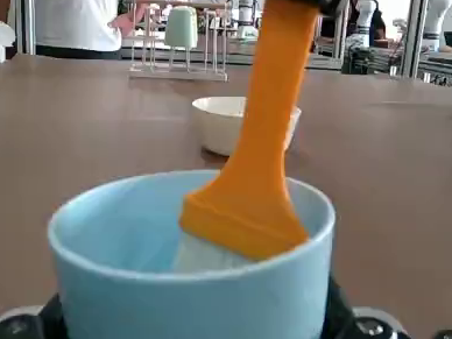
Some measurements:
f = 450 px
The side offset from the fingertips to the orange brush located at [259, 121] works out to 1.6 cm to the right.
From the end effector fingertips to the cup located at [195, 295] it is 7.6 cm.
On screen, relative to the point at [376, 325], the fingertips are higher.
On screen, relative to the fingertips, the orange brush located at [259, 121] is higher.
